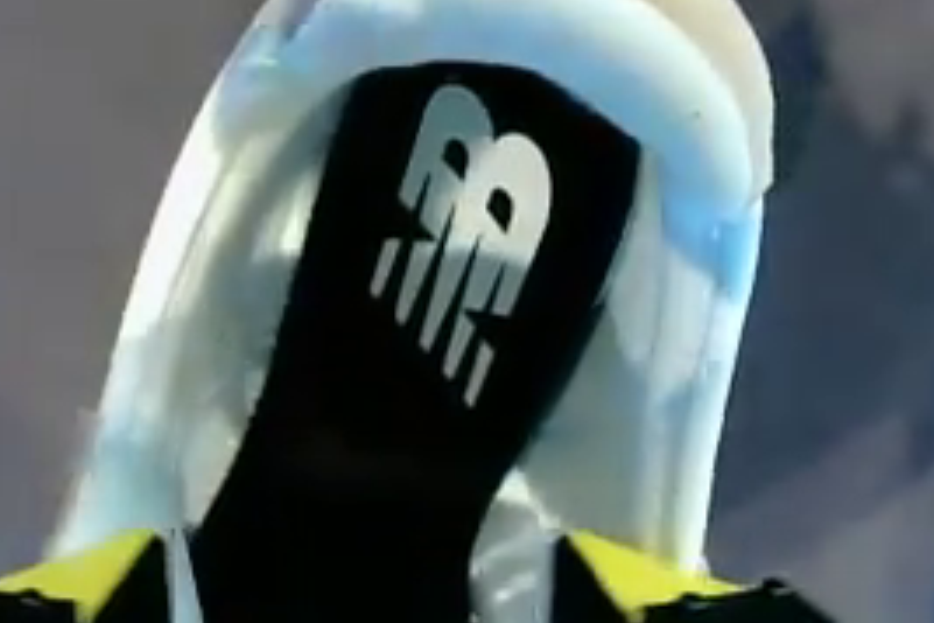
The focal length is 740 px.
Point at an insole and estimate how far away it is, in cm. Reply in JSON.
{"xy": [473, 197], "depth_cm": 13.1}
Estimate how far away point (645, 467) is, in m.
0.103
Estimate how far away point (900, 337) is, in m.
0.181
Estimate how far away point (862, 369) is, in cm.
18.5
